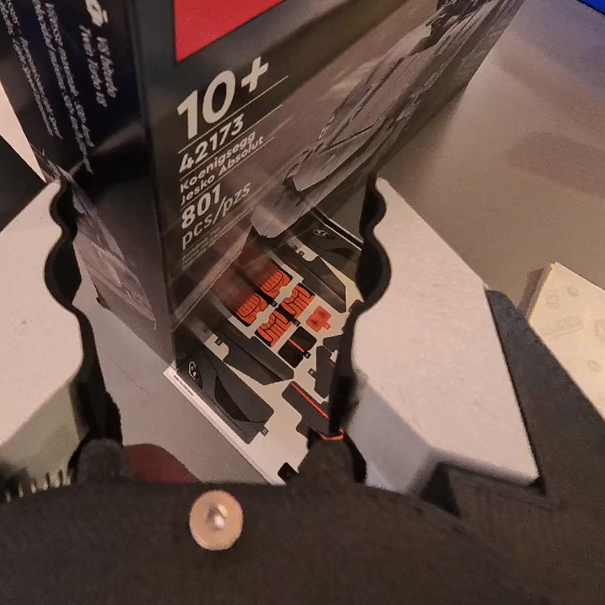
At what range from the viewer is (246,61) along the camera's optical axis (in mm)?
85

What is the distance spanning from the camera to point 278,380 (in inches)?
10.62

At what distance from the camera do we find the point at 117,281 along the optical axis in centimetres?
17.6

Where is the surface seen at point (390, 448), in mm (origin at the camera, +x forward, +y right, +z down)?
(74, 11, 20)

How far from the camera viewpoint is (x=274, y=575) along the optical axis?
0.05 metres

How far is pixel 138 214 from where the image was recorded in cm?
10.7

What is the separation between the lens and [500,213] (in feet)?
1.17

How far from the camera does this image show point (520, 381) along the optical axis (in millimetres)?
81

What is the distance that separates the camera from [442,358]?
82mm

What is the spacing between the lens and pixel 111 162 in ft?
0.31

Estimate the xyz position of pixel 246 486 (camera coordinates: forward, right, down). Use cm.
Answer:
(5.7, -0.8, 2.1)

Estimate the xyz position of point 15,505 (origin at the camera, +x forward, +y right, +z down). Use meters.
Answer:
(0.050, -0.034, 0.023)
